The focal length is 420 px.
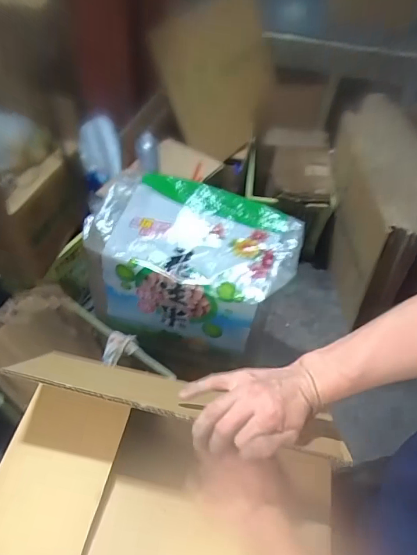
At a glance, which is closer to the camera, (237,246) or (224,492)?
(224,492)

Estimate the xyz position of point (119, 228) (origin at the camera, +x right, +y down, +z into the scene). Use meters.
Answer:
(-0.225, -0.123, 1.064)

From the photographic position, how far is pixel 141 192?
1.09 meters

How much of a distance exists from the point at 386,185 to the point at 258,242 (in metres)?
0.41

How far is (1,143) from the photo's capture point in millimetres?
1191

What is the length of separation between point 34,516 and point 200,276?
2.142ft

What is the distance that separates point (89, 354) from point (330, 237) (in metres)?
1.00

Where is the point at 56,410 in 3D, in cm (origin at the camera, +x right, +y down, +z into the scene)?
(-20.0, 17.5, 53.8)

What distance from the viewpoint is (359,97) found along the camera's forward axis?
5.466 feet

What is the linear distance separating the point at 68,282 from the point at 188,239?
1.781 feet

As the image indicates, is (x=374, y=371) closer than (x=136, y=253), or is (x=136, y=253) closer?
(x=374, y=371)

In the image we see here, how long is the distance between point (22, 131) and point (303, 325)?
1127mm

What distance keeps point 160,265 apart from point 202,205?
206mm

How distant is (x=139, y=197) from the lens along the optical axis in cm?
108.7

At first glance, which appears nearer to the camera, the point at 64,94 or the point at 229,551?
the point at 229,551

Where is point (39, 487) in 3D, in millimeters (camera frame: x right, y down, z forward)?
(-201, 250, 482)

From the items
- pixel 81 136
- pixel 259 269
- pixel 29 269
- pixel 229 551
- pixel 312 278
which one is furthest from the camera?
pixel 312 278

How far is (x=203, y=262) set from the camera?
103.8 centimetres

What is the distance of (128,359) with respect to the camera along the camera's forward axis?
44.50 inches

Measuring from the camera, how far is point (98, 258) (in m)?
1.10

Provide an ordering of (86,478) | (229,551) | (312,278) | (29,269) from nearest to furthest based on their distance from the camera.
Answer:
1. (229,551)
2. (86,478)
3. (29,269)
4. (312,278)

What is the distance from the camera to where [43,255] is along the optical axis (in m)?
1.28

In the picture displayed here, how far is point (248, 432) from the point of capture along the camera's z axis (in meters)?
0.42
